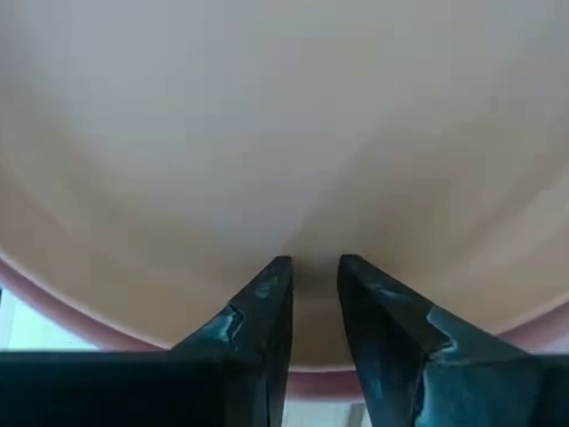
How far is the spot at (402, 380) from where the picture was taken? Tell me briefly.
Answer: 7.0 centimetres.
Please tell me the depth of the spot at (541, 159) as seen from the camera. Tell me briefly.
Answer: Close to 10.1 centimetres.
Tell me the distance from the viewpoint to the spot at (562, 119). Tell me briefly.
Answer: Approximately 9.8 centimetres.
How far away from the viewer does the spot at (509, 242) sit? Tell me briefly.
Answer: 10.3 centimetres or so.
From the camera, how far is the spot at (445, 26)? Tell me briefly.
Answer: 9.8 centimetres from the camera.
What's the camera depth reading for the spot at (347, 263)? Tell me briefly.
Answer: The depth is 10.1 centimetres.
